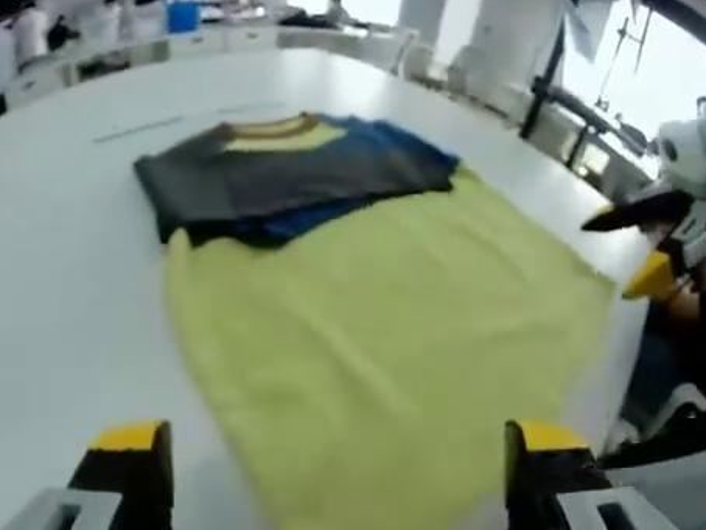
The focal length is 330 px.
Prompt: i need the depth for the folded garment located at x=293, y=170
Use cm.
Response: 29.6 cm

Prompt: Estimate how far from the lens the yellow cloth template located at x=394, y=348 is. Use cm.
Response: 17.9 cm

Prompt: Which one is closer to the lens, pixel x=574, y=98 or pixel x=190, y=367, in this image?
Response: pixel x=190, y=367

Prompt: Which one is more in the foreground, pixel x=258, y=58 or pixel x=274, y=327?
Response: pixel x=274, y=327

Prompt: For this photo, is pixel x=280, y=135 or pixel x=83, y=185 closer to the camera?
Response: pixel x=83, y=185

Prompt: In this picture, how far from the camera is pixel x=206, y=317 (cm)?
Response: 16.8 cm

